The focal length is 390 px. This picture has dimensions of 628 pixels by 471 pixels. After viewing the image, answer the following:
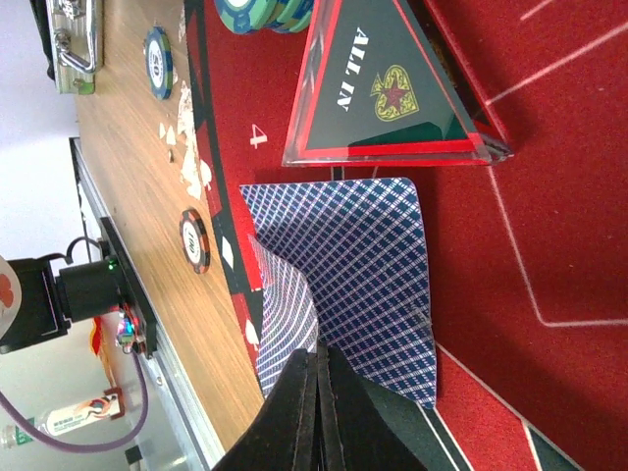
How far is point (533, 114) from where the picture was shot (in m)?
0.069

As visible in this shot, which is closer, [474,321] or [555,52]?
[555,52]

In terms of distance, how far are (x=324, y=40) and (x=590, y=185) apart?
0.071 m

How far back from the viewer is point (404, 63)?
0.083 meters

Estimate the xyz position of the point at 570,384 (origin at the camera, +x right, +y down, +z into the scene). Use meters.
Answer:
(0.049, 0.028, 0.073)

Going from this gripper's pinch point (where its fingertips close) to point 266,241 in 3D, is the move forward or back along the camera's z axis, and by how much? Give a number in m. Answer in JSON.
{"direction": "forward", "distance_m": 0.054}

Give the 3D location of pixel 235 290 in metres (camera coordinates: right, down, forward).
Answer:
(-0.041, 0.027, 0.196)

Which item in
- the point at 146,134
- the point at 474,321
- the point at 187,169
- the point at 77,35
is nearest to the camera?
the point at 474,321

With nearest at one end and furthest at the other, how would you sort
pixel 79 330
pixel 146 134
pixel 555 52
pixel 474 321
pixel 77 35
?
pixel 555 52, pixel 474 321, pixel 146 134, pixel 77 35, pixel 79 330

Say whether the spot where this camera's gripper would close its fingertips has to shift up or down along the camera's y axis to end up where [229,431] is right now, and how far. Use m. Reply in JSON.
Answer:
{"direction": "down", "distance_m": 0.101}

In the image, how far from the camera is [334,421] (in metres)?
0.064

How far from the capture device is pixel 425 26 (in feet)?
0.256

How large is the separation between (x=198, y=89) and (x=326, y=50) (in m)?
0.103

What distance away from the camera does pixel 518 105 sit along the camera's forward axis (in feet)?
0.231

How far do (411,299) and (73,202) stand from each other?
753mm

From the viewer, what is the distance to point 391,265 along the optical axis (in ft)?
0.324

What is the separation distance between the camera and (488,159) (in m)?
0.070

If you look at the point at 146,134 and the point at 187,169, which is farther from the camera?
the point at 146,134

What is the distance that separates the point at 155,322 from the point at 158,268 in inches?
3.37

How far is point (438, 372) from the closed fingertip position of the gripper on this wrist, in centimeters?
3.1

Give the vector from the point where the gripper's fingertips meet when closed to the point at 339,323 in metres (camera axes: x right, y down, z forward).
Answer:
(0.007, -0.006, 0.024)

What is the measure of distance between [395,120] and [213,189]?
12.5 cm

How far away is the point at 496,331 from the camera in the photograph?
8.3 cm

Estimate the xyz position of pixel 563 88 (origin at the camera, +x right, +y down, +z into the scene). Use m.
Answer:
(0.042, -0.025, 0.064)

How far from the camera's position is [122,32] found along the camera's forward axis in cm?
27.7

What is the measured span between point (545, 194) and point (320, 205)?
5.9cm

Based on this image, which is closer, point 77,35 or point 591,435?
point 591,435
